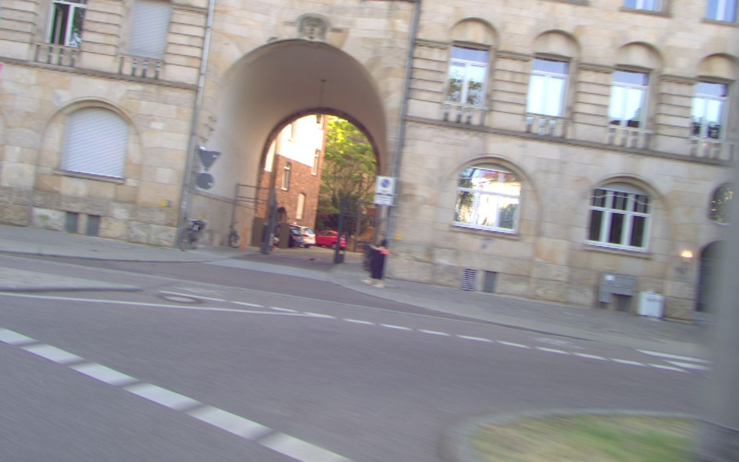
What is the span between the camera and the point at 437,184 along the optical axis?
61.4 feet

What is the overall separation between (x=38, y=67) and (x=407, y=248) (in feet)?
46.3

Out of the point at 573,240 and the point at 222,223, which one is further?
the point at 222,223

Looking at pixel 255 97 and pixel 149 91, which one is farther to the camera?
pixel 255 97

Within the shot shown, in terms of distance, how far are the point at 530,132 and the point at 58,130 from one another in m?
16.6

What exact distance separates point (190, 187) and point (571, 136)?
1346cm

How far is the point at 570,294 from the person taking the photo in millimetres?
18893

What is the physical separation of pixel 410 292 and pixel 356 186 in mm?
41960

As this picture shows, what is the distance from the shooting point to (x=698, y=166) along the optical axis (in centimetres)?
1892

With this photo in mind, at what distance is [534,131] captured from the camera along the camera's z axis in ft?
61.8

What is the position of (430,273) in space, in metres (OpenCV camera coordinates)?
(2.11, 1.42, 18.63)

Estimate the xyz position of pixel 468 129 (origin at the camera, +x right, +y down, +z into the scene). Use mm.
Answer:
(3454, -3423, 18656)

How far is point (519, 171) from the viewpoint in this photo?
19.0 metres

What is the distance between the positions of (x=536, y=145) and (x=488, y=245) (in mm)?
3739

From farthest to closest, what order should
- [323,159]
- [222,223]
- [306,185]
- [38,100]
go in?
[323,159] → [306,185] → [222,223] → [38,100]

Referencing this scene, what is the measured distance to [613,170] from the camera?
1885cm

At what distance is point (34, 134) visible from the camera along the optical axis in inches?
720

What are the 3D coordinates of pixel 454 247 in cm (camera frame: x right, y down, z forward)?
(297, 56, 1887)

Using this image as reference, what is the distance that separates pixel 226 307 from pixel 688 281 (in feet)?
55.6

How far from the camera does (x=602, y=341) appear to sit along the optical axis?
1183 cm

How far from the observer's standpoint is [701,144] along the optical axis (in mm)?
18983

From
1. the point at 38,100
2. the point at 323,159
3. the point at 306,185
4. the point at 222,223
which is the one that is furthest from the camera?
the point at 323,159

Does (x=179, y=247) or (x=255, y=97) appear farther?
(x=255, y=97)
